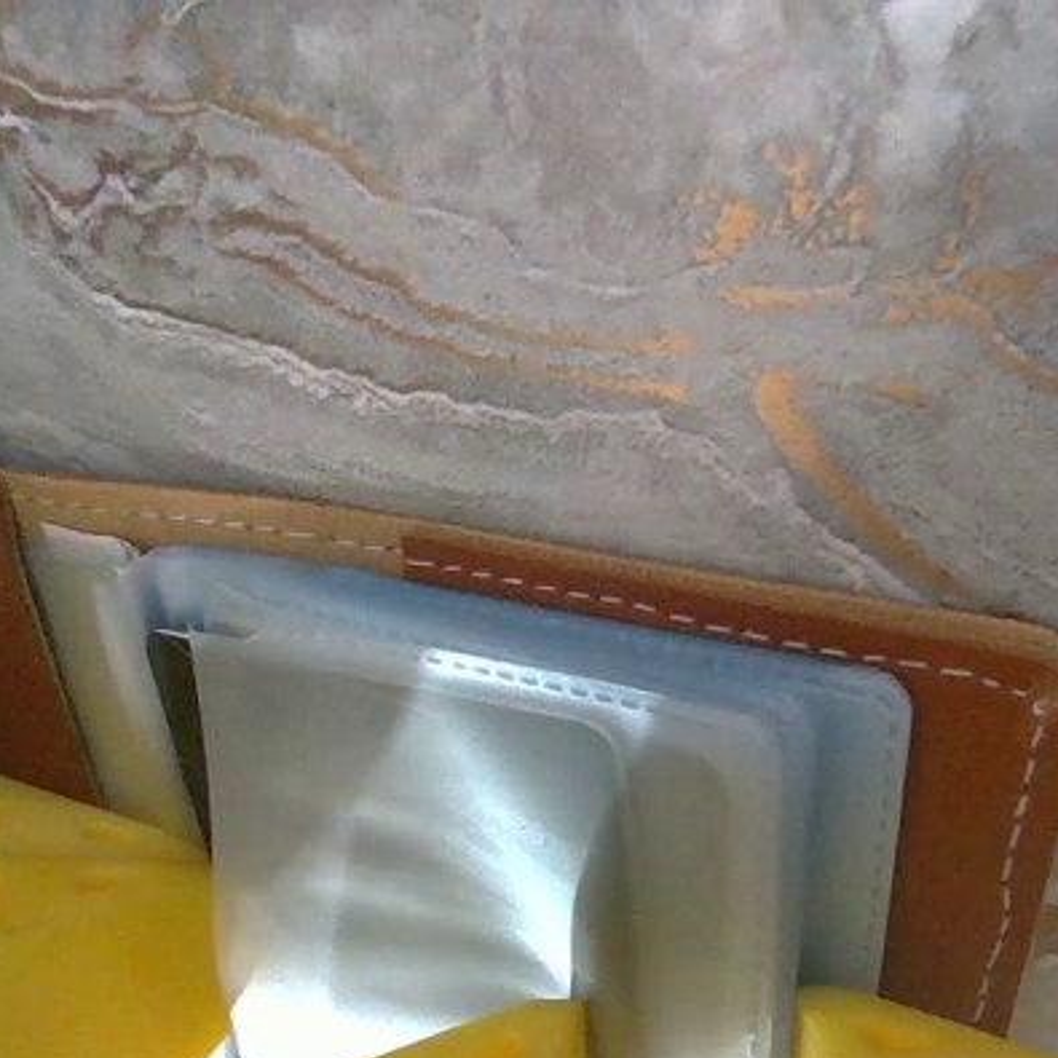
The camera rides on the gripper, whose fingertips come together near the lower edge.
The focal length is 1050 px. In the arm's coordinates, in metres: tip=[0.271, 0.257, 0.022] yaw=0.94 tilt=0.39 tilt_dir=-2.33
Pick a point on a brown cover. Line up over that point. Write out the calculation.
Brown cover: pixel (992, 684)
Going straight down, the gripper lands at: (690, 1040)
Offset right in the picture ≈ 0.023 m
Offset up in the picture ≈ 0.035 m
Picture right, in the arm's axes = (cos(yaw), sin(yaw)) = (cos(0.94), sin(0.94)) = (0.590, 0.808)
Picture up, in the arm's axes = (-sin(yaw), cos(yaw)) = (-0.808, 0.590)
Move = offset right * picture right + offset up * picture up = 0.023 * (0.590, 0.808) + 0.035 * (-0.808, 0.590) = (-0.015, 0.039) m
Target = tip + move = (0.271, 0.257) + (-0.015, 0.039) = (0.256, 0.296) m
Length of the move = sqrt((-0.015)^2 + 0.039^2) = 0.042 m
Lined up before moving (within 0.02 m)? 0.042 >= 0.02, so no
